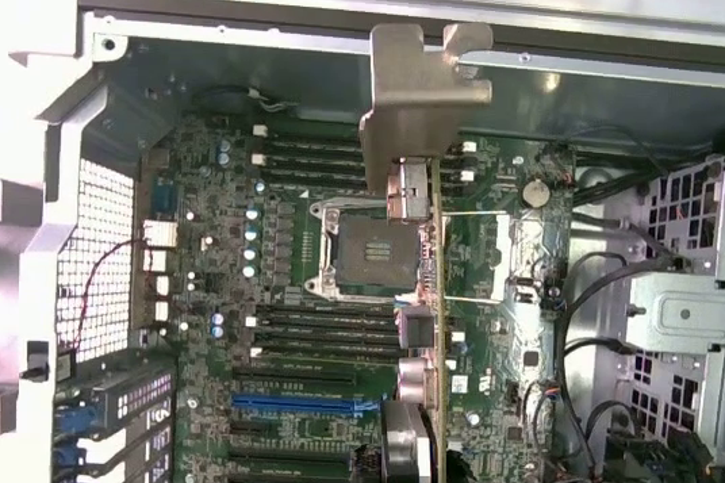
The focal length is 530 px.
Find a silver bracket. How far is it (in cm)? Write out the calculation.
Pixel: (679, 313)
Opposite edges: (694, 354), (699, 275)
Size in the image = sqrt((699 - 694)^2 + (354 - 275)^2) = 79 px
True size ≈ 4.8 cm
Distance from the camera = focal length * true size / size in the image = 530 * 4.8 / 79 = 32.2 cm
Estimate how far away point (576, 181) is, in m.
0.406
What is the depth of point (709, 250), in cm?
32.8
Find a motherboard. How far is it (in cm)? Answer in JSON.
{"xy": [295, 276], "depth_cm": 39.0}
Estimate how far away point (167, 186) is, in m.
0.378
